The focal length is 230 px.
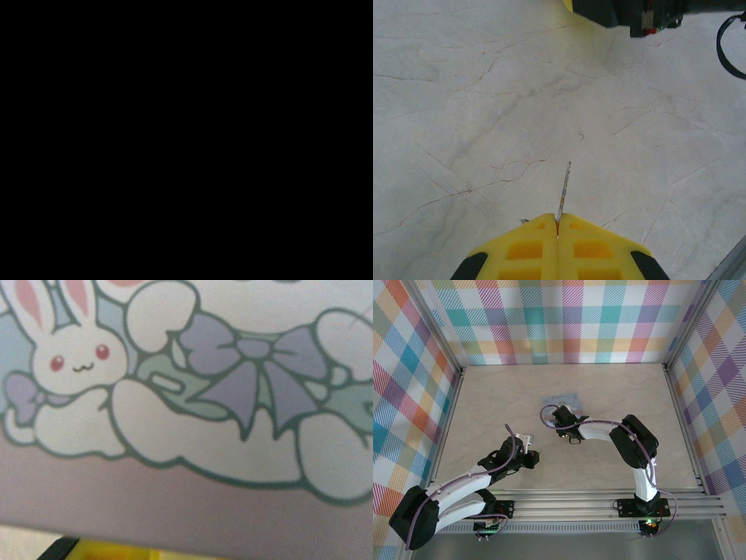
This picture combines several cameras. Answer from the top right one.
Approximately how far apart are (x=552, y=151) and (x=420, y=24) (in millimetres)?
113

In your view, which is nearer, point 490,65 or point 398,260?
point 398,260

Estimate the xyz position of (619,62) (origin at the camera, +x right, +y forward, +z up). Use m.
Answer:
(0.059, 0.215, 0.073)

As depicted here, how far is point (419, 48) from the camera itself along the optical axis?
0.13m

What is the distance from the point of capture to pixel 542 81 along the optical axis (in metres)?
0.17

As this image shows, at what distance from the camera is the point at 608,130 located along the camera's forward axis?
0.19 metres

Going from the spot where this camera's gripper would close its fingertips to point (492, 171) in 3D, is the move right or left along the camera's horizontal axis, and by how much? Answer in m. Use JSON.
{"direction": "left", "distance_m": 0.039}

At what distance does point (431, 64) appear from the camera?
0.439 feet

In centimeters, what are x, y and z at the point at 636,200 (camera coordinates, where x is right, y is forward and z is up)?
(6.7, 19.1, -5.0)

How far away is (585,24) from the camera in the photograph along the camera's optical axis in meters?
0.20

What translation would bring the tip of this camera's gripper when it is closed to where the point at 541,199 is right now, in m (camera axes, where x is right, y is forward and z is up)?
(-0.011, 0.058, -0.004)

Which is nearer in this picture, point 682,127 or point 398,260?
point 398,260

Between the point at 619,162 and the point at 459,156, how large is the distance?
124 mm

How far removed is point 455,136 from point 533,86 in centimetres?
6.4

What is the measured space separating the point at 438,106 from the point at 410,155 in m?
0.03

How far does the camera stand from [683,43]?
28.0 cm

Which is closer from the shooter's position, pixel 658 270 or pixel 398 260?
pixel 658 270

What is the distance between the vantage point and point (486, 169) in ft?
0.45

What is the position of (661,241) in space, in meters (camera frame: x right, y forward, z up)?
(0.091, 0.196, -0.087)

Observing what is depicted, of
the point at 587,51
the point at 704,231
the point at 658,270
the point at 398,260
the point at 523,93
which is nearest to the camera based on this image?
the point at 658,270

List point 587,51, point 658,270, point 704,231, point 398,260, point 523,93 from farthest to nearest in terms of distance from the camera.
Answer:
point 704,231, point 587,51, point 523,93, point 398,260, point 658,270

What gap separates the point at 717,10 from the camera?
12.0cm

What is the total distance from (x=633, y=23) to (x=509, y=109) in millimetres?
92

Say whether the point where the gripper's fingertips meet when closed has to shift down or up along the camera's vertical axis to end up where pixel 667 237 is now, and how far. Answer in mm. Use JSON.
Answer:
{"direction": "down", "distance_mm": 50}

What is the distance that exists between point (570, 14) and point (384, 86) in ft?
0.50

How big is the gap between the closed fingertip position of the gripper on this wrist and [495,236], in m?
0.06

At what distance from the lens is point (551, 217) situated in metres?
0.09
